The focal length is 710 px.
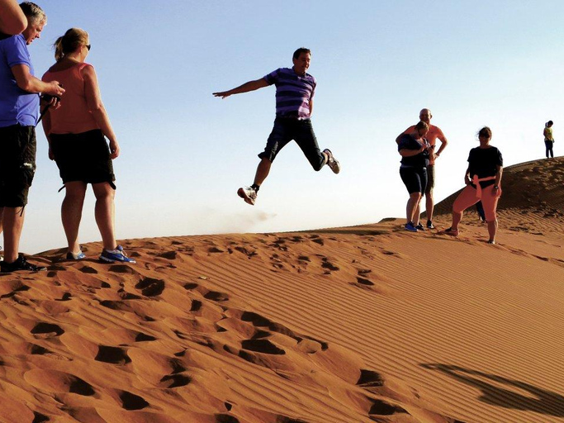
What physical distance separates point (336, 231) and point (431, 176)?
1799mm

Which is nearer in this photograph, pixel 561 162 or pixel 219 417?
pixel 219 417

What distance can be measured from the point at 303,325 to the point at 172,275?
152 centimetres

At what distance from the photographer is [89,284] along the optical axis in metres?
5.79

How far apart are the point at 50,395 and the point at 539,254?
1088 centimetres

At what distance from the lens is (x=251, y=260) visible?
7.82m

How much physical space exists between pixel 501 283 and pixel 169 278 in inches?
177

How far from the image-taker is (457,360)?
18.0ft

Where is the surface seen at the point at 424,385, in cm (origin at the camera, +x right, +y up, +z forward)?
(96, -117, 476)

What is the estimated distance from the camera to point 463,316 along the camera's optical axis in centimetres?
684

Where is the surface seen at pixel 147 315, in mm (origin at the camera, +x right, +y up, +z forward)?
(-982, -756, 5168)

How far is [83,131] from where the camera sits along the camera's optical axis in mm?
6075

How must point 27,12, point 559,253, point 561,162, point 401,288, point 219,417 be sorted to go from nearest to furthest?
point 219,417, point 27,12, point 401,288, point 559,253, point 561,162

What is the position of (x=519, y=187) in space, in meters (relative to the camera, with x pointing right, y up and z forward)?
(7.77, 0.80, 23.17)

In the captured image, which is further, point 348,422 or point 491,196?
point 491,196

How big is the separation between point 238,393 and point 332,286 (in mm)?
3300

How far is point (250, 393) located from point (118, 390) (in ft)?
2.45

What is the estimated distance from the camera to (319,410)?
388 centimetres

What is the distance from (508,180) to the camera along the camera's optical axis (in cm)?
2406

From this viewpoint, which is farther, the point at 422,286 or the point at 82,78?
the point at 422,286

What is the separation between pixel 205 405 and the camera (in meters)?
3.59

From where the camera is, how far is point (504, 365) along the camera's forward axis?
5.61 meters

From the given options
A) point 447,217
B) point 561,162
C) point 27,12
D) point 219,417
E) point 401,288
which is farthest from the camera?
point 561,162
